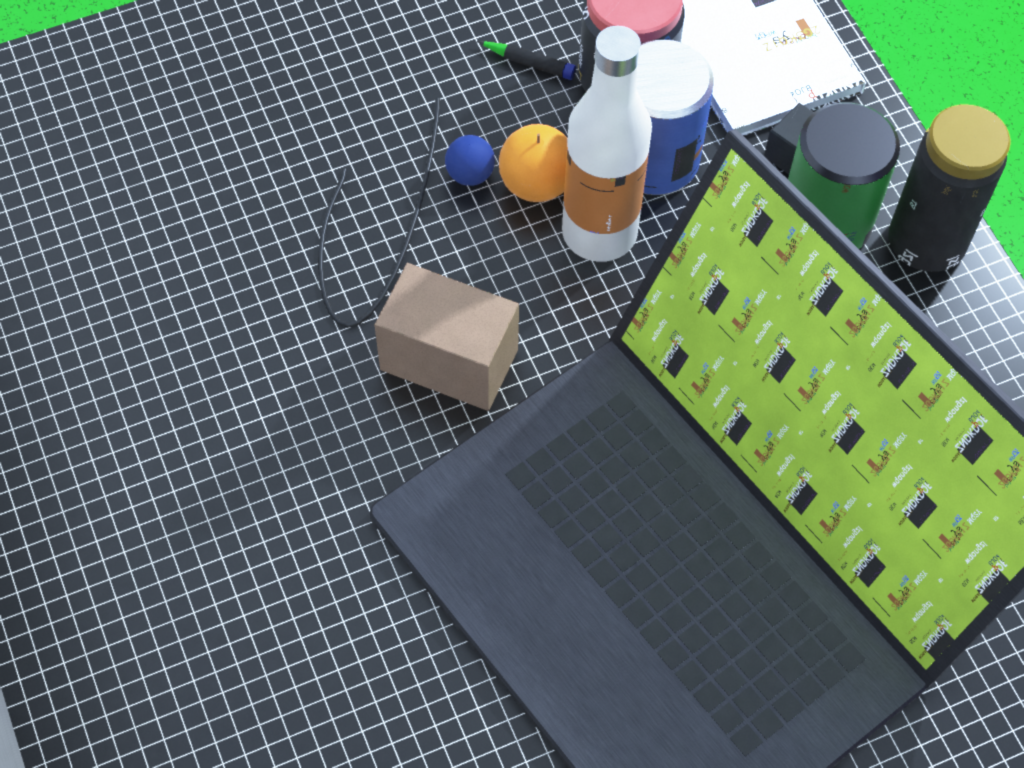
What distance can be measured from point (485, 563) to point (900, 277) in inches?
15.94

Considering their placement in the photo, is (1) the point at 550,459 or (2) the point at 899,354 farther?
(1) the point at 550,459

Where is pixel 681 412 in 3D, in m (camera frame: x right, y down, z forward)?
(0.125, 0.021, 1.274)

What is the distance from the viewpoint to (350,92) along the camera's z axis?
56.09 inches

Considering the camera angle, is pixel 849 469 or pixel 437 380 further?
pixel 437 380

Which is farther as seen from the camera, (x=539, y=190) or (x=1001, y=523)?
(x=539, y=190)

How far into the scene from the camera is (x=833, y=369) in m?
1.158

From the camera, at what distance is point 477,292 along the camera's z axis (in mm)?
1255

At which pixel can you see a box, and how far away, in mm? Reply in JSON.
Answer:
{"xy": [447, 336], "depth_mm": 1237}

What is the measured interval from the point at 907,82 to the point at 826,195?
1079 mm

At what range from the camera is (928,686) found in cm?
118.1

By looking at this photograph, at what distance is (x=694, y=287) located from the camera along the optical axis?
48.29 inches

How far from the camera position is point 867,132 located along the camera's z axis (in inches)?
50.22

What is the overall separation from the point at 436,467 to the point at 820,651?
0.302 meters

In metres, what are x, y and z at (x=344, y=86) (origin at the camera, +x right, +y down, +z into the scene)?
(-0.139, -0.246, 1.427)

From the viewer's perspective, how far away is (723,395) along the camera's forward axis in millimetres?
1237

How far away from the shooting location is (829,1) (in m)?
1.473

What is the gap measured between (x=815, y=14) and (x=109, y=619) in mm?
756
